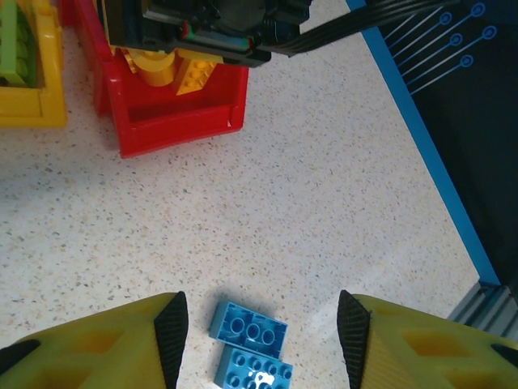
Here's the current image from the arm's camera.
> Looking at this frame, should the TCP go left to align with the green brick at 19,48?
yes
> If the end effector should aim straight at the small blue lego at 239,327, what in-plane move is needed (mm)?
left 20 millimeters, then down 153 millimeters
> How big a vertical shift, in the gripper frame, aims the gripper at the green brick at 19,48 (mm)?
up 64 millimeters
